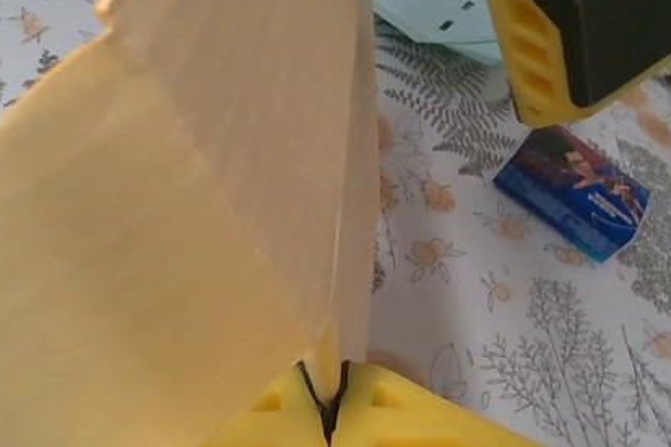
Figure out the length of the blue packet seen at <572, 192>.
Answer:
7.3cm
